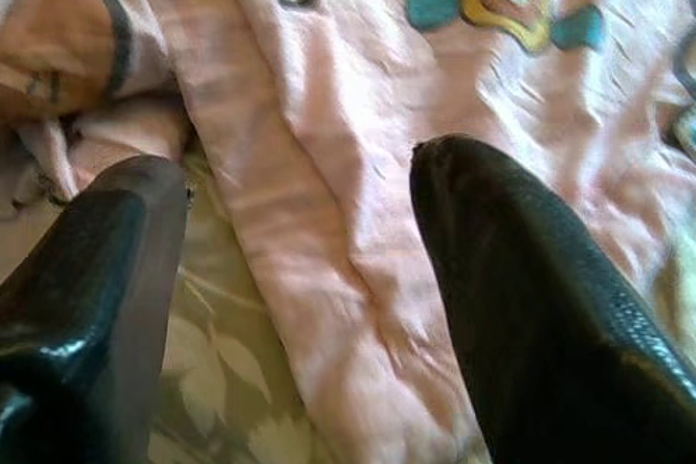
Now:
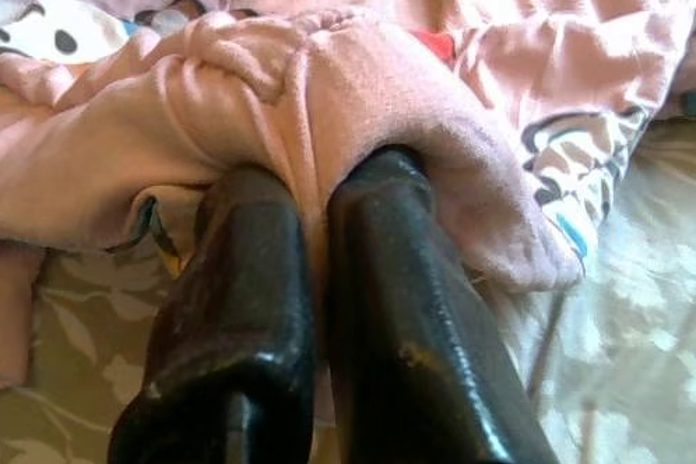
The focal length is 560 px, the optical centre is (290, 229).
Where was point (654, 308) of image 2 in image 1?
out of view
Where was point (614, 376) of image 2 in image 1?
out of view
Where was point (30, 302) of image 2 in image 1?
[178, 165]
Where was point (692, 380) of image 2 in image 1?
out of view
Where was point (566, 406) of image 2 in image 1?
out of view
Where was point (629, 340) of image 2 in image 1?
out of view
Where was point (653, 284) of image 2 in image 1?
out of view
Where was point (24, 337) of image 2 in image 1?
hidden
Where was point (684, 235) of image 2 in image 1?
out of view
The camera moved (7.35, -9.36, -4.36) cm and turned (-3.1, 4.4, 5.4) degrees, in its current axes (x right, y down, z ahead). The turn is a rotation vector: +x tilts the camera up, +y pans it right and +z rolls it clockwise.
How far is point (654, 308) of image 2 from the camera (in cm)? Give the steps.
In image 1: out of view, so can't triangulate
Depth by eye: about 40.2 cm
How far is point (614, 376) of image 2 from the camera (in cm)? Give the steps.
In image 1: out of view, so can't triangulate
Depth by eye: about 36.7 cm
